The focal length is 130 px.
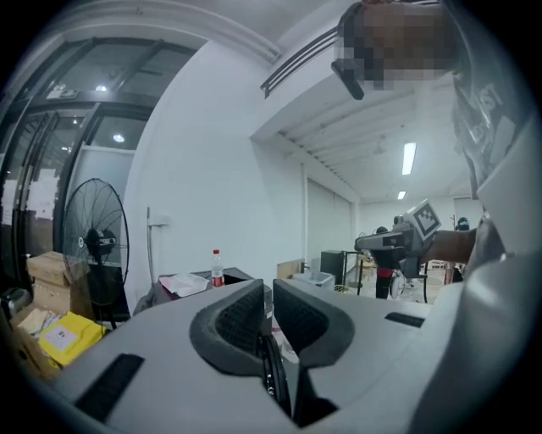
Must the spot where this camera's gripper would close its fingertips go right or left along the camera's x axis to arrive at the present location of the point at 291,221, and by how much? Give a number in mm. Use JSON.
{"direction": "right", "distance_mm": 332}

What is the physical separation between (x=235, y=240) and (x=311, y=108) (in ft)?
5.346

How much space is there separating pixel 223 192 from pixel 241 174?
329mm

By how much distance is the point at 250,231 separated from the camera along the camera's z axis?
4.869 feet

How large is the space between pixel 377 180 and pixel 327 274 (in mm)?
2996

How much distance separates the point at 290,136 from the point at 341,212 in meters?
2.851

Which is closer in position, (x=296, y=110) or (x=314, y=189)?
(x=296, y=110)

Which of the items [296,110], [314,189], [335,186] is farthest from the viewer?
[335,186]

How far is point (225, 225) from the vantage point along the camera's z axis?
1300 millimetres

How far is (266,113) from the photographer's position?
1.293 m

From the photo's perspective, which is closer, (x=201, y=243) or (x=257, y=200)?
(x=201, y=243)

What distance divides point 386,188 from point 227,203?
4.650m

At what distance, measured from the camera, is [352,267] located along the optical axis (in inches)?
142.97

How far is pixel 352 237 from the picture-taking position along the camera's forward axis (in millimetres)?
4070

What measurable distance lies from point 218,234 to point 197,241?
22.1cm

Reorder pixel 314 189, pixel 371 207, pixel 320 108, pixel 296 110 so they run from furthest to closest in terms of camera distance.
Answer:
pixel 371 207 > pixel 314 189 > pixel 320 108 > pixel 296 110

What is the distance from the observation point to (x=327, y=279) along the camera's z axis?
153.9cm

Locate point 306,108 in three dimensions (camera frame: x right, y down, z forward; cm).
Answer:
(37.9, -112.9, 107.0)

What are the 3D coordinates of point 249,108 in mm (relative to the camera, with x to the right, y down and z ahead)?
(-304, -1635, 1559)

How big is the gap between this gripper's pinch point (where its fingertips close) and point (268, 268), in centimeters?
162.9

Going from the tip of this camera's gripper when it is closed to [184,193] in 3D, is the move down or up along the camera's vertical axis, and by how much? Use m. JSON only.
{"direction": "up", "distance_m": 0.273}

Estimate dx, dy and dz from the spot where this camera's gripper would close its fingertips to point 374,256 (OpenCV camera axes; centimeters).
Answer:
(22.9, 3.5, 12.4)

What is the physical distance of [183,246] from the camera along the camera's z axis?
3.354 ft

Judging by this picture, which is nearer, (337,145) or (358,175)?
(337,145)

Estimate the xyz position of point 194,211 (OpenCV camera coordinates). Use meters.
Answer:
(-0.712, -0.054, 1.106)

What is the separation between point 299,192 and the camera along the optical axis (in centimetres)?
213.3

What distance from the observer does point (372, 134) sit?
56.79 inches
